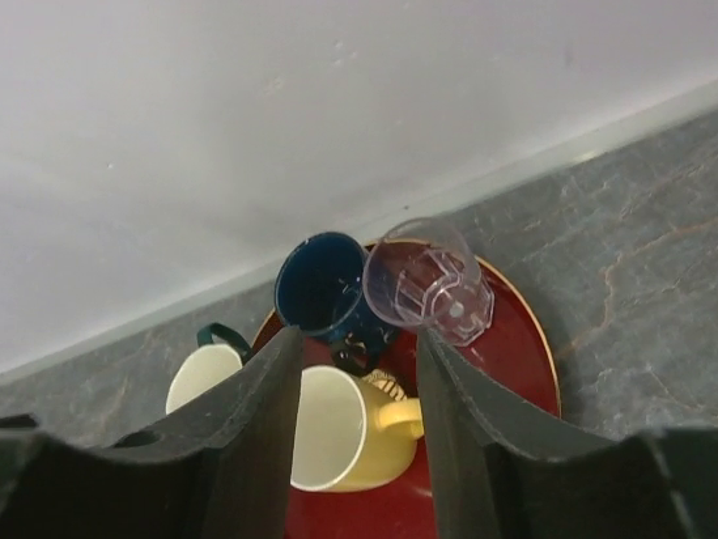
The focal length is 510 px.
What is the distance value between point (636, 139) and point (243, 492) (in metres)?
0.44

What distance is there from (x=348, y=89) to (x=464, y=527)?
0.36 m

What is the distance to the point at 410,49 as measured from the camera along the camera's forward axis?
365 millimetres

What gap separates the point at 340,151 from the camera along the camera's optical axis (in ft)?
1.48

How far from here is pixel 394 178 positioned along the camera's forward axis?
1.604 ft

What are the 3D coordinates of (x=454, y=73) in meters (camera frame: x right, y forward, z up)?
(0.073, 0.386, 0.149)

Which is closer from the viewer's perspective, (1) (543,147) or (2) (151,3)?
(2) (151,3)

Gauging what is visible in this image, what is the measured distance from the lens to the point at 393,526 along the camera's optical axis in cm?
39.3

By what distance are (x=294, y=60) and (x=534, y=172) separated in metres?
0.23

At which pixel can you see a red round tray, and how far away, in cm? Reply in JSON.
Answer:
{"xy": [526, 346], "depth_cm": 39.2}

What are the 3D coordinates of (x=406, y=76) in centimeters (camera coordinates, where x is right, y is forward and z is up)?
(3.6, 38.6, 14.6)

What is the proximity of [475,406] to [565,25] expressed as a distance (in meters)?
0.36

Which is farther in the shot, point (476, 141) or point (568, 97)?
point (476, 141)

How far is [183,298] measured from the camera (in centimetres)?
63.8

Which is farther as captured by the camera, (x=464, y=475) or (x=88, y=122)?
(x=88, y=122)

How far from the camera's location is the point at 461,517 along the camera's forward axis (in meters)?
0.09

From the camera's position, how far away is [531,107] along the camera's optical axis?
0.42m

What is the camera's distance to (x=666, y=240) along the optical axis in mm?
373
